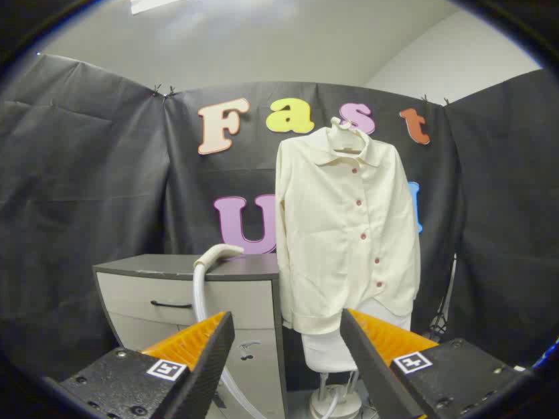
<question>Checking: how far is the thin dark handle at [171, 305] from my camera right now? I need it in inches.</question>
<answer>17.1 in</answer>
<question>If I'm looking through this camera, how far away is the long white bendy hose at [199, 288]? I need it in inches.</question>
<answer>16.3 in</answer>
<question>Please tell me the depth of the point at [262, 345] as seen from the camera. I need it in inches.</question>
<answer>17.5 in</answer>
